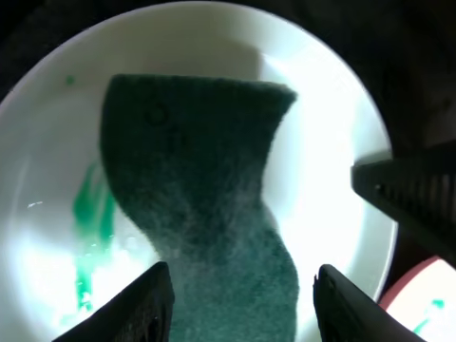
the dark green sponge at (x=195, y=191) alignment move from the tool axis - 2.2cm to the left, then 0.0cm up
remaining gripper advance to the dark green sponge at (x=195, y=191) - 5.6cm
